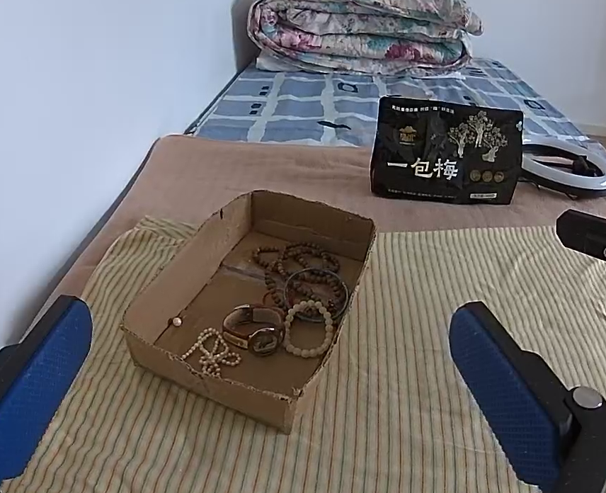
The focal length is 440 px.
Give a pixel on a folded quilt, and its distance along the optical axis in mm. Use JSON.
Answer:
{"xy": [361, 23], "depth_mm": 1205}

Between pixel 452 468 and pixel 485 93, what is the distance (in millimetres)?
1157

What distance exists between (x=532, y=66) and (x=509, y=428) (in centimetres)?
202.7

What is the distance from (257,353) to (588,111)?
210.0 cm

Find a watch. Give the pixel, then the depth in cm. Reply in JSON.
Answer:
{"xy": [255, 331], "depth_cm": 39.4}

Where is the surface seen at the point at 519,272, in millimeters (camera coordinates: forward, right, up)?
(513, 278, -41)

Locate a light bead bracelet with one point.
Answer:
[308, 313]

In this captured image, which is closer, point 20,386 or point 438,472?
point 20,386

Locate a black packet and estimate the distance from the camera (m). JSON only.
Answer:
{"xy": [449, 157], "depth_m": 0.623}

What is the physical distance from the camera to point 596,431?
63 millimetres

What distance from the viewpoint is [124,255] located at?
515 millimetres

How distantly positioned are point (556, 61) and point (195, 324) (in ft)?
6.417

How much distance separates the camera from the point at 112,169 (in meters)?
0.615

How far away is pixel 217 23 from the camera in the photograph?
104.8 centimetres

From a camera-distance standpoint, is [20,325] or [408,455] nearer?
[408,455]

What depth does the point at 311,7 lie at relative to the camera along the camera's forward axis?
45.95 inches

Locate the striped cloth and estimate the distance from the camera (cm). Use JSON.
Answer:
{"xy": [336, 440], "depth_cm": 34.3}

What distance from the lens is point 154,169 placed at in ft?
2.283

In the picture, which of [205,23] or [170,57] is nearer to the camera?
[170,57]

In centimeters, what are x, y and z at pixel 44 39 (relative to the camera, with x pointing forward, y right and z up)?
(39.2, -29.5, 22.8)

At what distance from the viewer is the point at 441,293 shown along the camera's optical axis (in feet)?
1.588

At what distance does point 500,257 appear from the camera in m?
0.538

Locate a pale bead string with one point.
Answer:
(210, 352)
